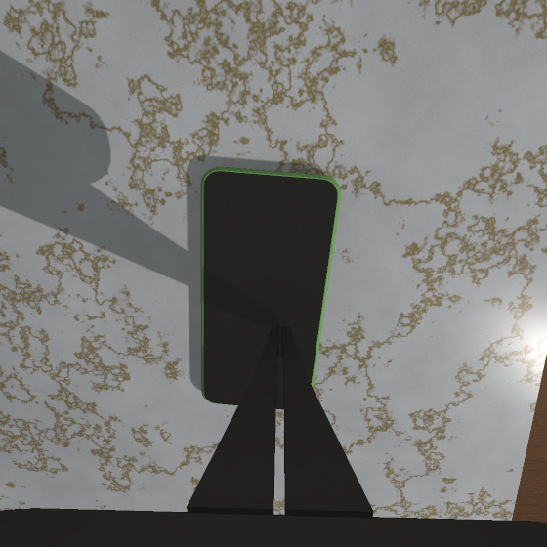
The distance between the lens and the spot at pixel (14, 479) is 24.9 centimetres.
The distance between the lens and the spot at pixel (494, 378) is 19.9 centimetres.
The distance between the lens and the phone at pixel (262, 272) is 17.3 centimetres.
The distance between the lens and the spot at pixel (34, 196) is 17.2 centimetres.
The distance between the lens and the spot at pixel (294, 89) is 15.0 centimetres.
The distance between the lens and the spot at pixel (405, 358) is 19.7 centimetres.
